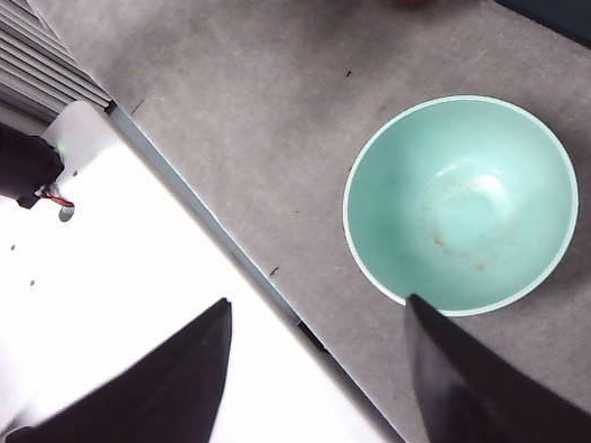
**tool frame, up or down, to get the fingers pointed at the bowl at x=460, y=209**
It's down in the gripper's frame.

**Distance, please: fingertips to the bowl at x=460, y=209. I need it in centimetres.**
21.3 centimeters in a straight line.

